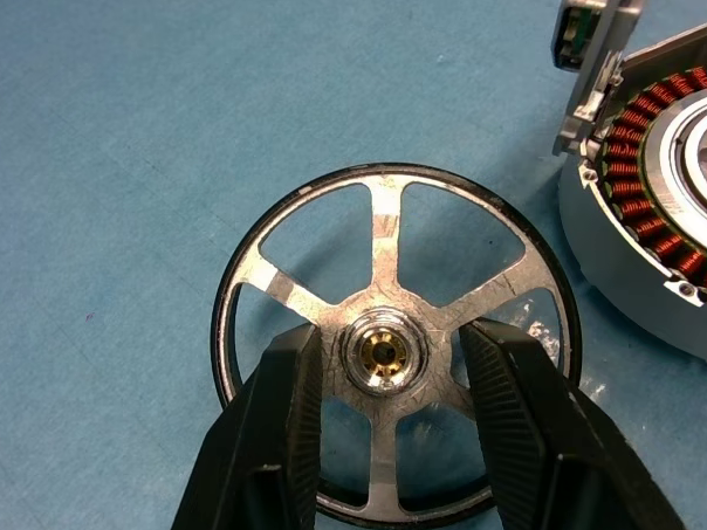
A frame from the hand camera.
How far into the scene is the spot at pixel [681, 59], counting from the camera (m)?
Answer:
0.135 m.
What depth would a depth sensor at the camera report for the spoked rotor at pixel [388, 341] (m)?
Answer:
0.098 m.
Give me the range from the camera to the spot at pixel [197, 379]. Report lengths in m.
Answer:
0.137 m.
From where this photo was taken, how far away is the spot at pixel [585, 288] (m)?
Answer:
0.135 m.
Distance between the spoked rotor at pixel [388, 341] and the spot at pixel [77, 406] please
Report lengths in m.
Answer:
0.103 m.
